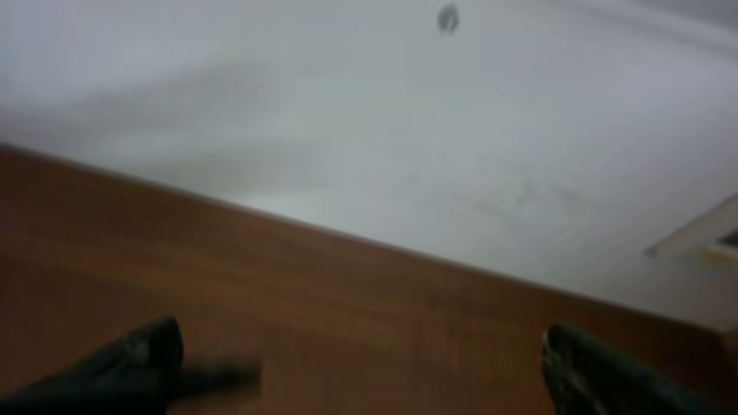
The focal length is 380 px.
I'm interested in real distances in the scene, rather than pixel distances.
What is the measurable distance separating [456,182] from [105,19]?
396 mm

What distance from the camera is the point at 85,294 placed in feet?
1.413

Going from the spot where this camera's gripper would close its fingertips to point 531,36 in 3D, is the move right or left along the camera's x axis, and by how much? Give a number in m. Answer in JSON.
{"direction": "right", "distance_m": 0.134}

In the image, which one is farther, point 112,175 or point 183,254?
point 112,175

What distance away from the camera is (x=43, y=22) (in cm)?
36.9

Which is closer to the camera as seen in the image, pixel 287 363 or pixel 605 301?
pixel 287 363

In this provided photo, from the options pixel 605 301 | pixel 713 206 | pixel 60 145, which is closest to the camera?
pixel 713 206

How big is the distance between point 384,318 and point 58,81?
0.479 metres

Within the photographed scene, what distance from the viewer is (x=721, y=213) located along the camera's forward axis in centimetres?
40.2

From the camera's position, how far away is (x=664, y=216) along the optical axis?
42.7 cm

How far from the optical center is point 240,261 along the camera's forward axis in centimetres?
49.5

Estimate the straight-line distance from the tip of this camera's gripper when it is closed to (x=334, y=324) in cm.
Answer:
39.5

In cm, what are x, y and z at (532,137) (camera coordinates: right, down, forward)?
(16.7, -6.9, 37.6)

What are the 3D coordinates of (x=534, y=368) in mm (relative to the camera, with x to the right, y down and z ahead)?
(222, 214, 490)

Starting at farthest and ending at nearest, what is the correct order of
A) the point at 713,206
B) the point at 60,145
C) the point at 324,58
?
1. the point at 60,145
2. the point at 713,206
3. the point at 324,58

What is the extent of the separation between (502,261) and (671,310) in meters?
0.285

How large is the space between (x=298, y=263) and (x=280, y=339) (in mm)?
104

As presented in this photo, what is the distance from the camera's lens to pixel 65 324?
40.8 centimetres

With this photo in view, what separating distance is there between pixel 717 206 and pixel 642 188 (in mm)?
83

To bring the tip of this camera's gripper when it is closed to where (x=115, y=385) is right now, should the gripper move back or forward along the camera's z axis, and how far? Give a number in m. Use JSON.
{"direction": "back", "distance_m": 0.025}

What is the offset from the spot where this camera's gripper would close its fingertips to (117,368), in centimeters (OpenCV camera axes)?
(-4.7, -0.4, -2.5)

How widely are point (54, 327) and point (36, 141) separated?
0.901ft

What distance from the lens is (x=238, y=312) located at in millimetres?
454

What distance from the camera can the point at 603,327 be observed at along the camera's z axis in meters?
0.551

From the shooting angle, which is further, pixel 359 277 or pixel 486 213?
pixel 359 277

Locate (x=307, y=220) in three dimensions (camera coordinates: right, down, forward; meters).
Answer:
(-0.086, 0.021, 0.548)

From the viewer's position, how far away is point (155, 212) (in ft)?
1.680
